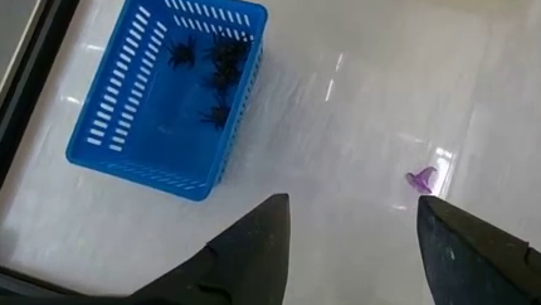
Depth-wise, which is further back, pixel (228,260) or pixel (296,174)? Farther: pixel (296,174)
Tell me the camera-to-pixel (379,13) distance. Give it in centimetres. Pixel (379,13) sits about 35.0 cm away.
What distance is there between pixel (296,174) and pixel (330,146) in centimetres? I'd say 3.7 cm.
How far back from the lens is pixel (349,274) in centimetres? It's roughly 32.0 cm from the lens.
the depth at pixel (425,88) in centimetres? Estimated at 33.2 cm.
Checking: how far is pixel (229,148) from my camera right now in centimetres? Maybe 33.1 cm.
